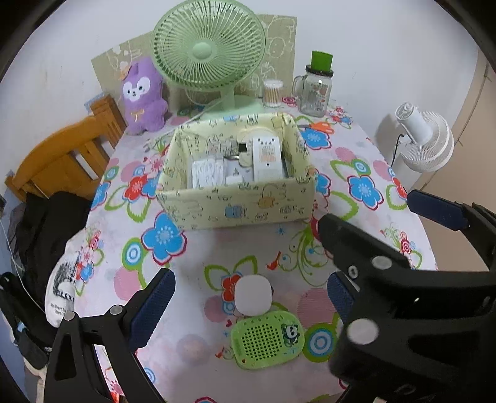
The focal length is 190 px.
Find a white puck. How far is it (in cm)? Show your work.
Location: (252, 294)
Opposite edges: (234, 296), (272, 294)
Apparent size = √((272 − 234)² + (296 − 294)²) = 38 px
Actual size ≈ 4.7 cm
Depth = focal length × actual size / apparent size = 190 × 4.7 / 38 = 23.5 cm
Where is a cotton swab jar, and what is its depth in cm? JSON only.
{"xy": [272, 91], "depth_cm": 43.5}
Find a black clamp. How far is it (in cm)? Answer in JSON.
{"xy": [387, 263], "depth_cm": 4.8}
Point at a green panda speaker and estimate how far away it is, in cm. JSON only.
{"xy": [266, 338], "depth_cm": 20.2}
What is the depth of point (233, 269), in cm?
25.8
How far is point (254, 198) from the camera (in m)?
0.222
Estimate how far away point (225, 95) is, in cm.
39.9
